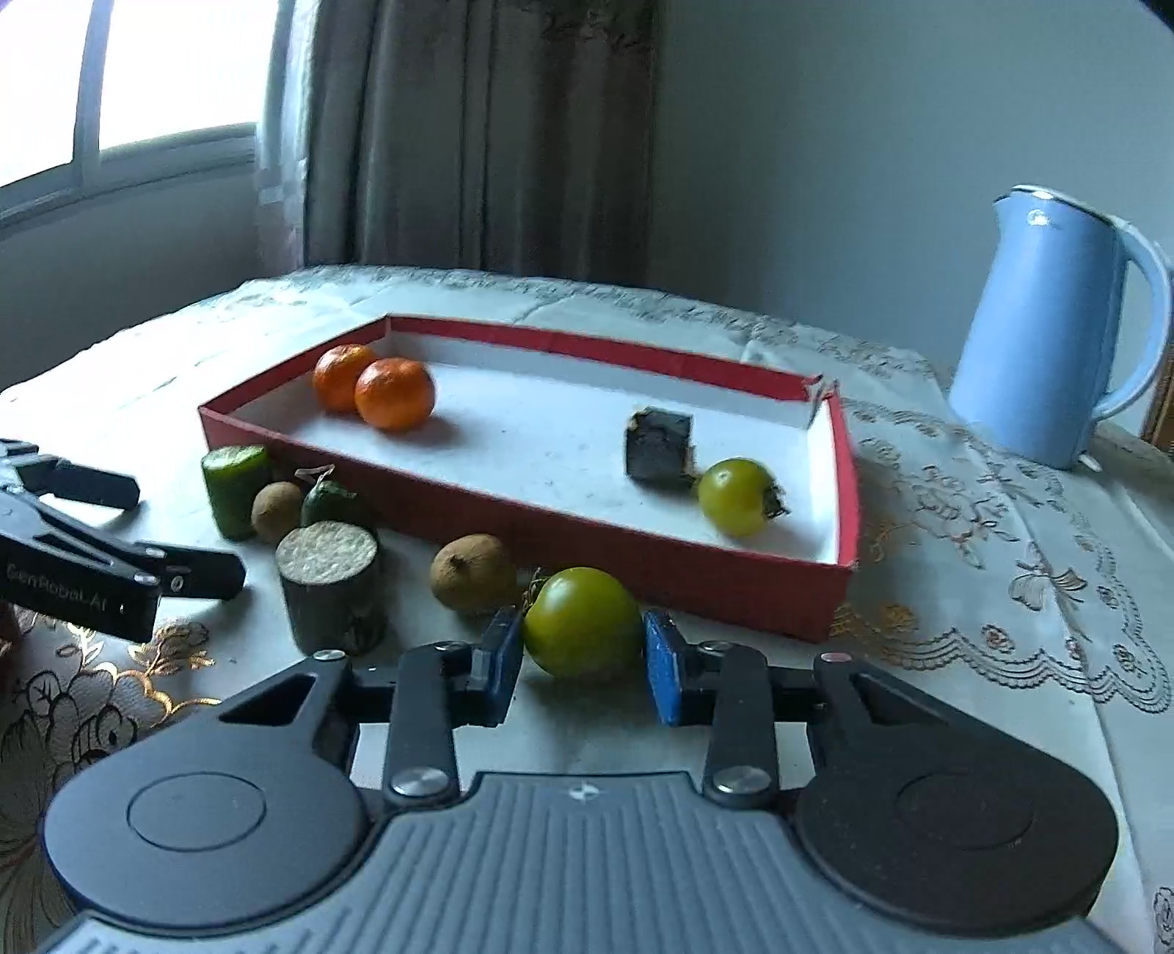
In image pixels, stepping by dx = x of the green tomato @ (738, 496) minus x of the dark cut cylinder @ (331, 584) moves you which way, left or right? right
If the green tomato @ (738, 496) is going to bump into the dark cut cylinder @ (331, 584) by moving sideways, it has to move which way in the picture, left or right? left
